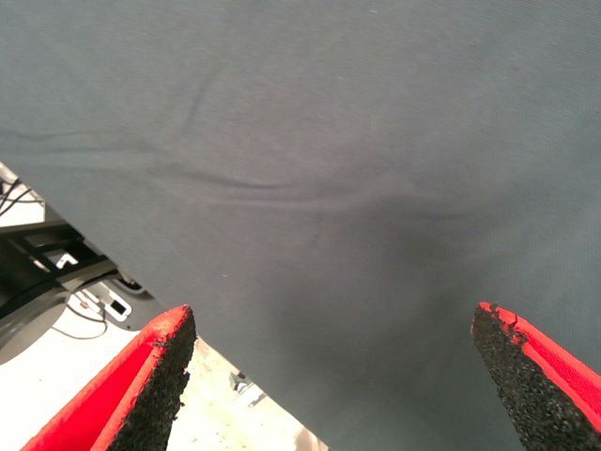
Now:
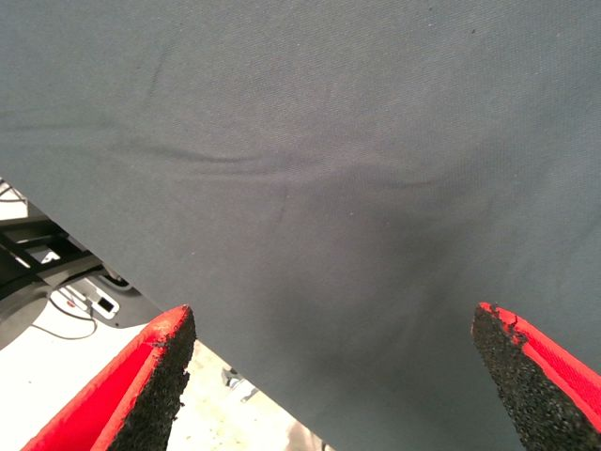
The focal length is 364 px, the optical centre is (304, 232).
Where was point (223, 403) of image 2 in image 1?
[230, 407]
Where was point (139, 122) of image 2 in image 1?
[177, 148]
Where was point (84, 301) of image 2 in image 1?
[97, 303]
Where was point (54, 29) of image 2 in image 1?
[100, 58]
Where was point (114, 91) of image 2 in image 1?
[154, 117]
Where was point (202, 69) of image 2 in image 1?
[242, 99]
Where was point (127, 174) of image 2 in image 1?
[163, 197]
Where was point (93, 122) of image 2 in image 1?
[132, 146]
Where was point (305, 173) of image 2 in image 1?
[341, 202]
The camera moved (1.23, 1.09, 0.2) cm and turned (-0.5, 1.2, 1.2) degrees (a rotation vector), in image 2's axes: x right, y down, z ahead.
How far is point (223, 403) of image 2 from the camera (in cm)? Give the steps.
Match in image 1: (230, 407)
Lens distortion: small
Corrected for the turn = (230, 407) rotated by (0.5, -1.2, -1.2) degrees = (226, 405)
Shift in x = 226 − 223 = 3 px, too small to triangulate
Depth by eye ≈ 154.7 cm
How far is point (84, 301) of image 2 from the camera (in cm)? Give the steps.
Match in image 1: (97, 303)
Lens distortion: small
Corrected for the turn = (97, 303) rotated by (0.5, -1.2, -1.2) degrees = (89, 305)
Shift in x = 89 − 84 = 5 px, too small to triangulate
Depth by eye ≈ 96.2 cm
